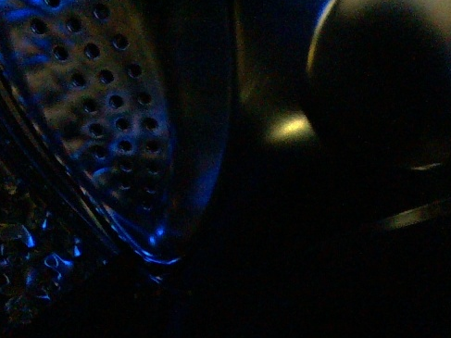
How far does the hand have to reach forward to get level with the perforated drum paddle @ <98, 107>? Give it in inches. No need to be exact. 6 inches.
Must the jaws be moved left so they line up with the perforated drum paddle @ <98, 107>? Yes.
